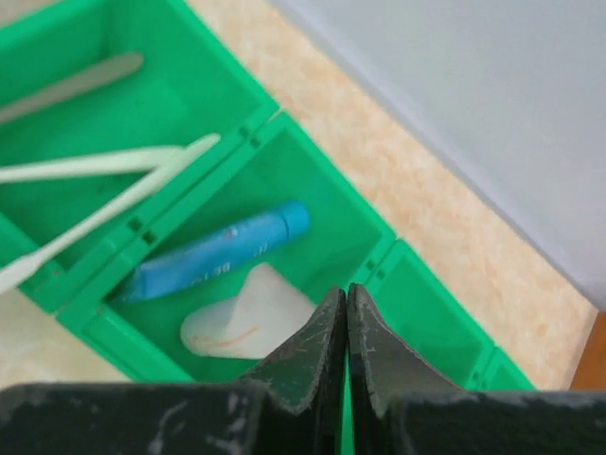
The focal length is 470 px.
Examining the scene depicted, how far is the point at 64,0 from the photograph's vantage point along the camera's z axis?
0.277 metres

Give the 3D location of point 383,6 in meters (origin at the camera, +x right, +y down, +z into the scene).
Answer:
(0.070, -0.193, 0.405)

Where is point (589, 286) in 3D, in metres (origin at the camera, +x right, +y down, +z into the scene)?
(0.359, 0.074, 0.551)

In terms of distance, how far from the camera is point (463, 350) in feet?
1.173

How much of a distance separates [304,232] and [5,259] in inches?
7.39

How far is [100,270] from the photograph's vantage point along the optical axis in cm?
25.3

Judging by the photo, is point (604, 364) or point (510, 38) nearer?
point (510, 38)

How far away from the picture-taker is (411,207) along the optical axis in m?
0.454

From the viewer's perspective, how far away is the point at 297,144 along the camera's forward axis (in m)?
0.324

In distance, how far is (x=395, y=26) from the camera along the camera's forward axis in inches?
16.29

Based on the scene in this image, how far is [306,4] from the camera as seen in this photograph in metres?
0.443

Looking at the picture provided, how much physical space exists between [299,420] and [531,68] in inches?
16.01

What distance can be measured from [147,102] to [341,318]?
0.987 ft

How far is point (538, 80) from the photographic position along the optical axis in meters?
0.375

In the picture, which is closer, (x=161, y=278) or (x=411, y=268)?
(x=161, y=278)

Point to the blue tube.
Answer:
(218, 251)

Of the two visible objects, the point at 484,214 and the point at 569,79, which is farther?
the point at 484,214

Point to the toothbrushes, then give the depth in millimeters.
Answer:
(61, 168), 290 millimeters

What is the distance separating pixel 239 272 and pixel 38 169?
0.467 ft
